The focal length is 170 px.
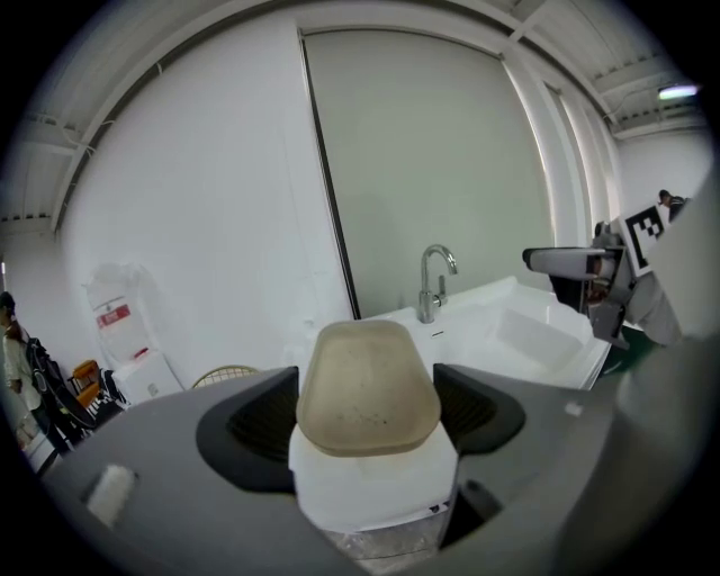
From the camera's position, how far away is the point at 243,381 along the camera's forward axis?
0.066m

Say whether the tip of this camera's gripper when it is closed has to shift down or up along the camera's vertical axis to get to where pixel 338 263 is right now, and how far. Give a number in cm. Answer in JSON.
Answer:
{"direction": "up", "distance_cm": 12.7}

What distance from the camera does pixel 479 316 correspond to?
0.514 m

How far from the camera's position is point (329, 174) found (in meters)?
0.599

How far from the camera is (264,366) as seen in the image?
59.1 cm

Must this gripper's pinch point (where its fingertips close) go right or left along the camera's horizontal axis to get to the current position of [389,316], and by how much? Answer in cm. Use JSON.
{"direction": "right", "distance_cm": 8.8}

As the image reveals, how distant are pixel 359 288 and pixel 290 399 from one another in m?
0.622

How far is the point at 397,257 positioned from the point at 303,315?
0.436 meters

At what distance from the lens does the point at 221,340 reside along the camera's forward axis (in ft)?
1.813

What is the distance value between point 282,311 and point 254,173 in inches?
18.69

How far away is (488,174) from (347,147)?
0.713 metres

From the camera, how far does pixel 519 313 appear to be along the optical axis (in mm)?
445

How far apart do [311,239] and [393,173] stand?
0.445m

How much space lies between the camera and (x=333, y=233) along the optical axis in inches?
20.47

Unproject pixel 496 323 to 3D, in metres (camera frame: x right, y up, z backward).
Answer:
(0.485, -0.133, -0.511)

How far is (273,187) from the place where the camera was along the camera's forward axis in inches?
18.10

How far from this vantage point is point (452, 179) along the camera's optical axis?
646 millimetres

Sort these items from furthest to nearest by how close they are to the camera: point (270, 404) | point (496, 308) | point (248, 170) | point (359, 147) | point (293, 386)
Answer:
point (359, 147)
point (496, 308)
point (248, 170)
point (293, 386)
point (270, 404)

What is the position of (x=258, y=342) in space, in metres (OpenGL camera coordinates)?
(-0.392, -0.212, -0.567)

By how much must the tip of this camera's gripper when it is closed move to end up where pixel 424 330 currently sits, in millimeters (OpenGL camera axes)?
(192, -86, -404)

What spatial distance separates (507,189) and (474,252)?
17.54 inches

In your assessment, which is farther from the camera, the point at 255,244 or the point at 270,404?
the point at 255,244

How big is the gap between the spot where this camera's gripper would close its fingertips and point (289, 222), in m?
0.514

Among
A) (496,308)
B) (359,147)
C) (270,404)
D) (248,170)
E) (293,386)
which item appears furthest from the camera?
(359,147)

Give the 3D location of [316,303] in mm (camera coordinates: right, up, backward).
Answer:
(-151, -55, -553)

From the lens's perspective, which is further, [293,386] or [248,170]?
[248,170]

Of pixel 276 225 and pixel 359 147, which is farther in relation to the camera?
pixel 359 147
